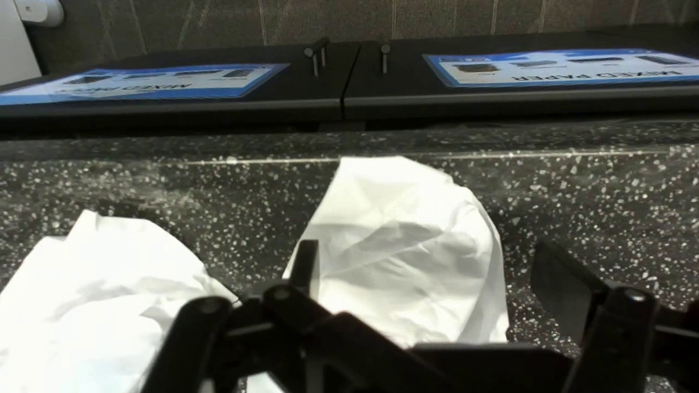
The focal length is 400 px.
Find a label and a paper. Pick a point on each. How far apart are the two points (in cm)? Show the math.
Label: at (226, 81), depth ≈ 44.0 cm
Paper: at (100, 287), depth ≈ 17.5 cm
Offset in the image plane ≈ 17.0 cm
Depth offset = 44.0 - 17.5 = 26.5 cm
Straight-line distance = sqrt(offset in the image plane^2 + depth offset^2) = sqrt(17.0^2 + 26.5^2) = 31.5 cm
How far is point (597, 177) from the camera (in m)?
0.168
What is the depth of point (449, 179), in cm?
16.9
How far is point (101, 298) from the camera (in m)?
0.175
